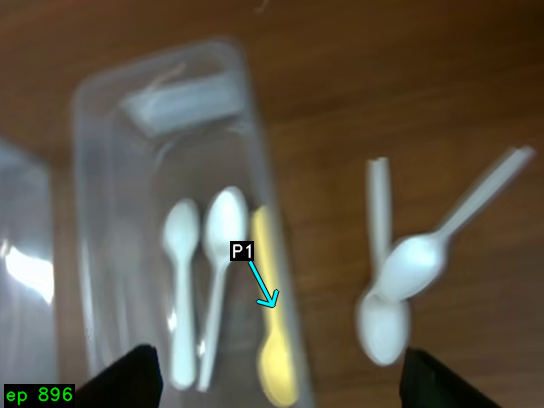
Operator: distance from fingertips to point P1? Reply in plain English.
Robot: Point P1 is 229 millimeters away.
